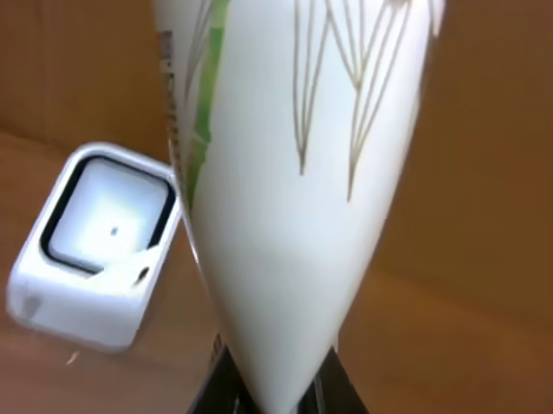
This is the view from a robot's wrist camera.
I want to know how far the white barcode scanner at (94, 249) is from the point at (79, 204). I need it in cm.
3.4

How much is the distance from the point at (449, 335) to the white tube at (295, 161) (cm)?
45.6

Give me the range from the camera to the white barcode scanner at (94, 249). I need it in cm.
30.4

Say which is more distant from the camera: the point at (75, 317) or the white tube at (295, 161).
point at (75, 317)

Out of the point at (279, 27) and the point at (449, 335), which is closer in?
point at (279, 27)

